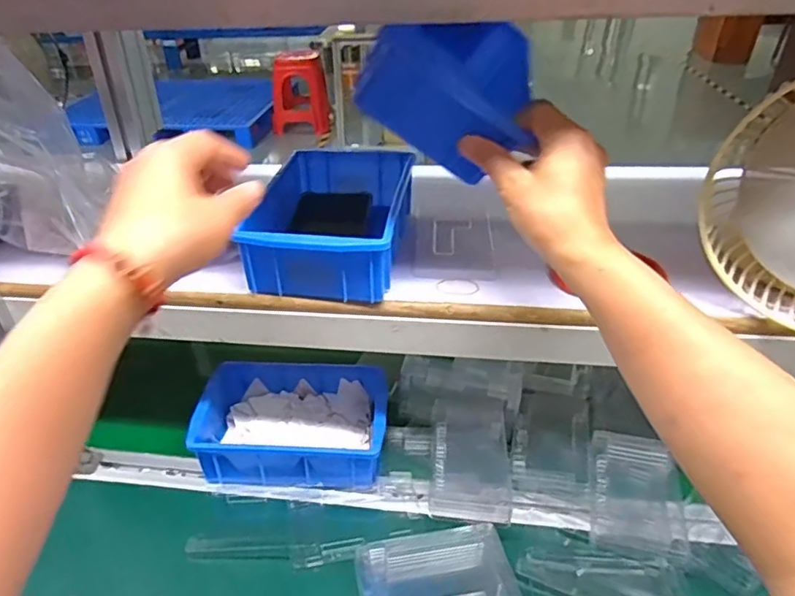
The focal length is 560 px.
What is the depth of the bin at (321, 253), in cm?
54.3
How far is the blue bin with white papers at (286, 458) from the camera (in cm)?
62.9
